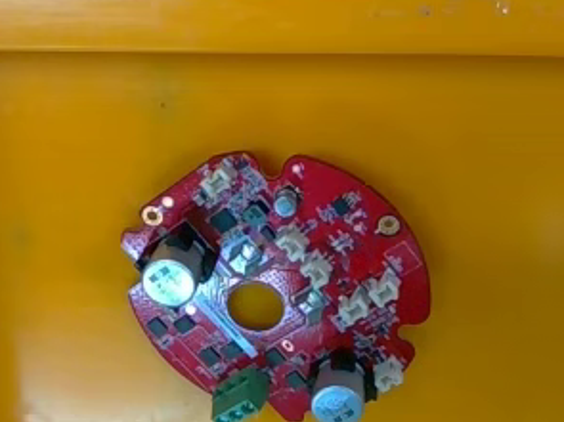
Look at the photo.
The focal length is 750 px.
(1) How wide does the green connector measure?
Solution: 14 mm
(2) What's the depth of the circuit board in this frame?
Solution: 221 mm
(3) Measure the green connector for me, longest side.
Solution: 22 mm
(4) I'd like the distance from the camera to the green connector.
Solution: 231 mm
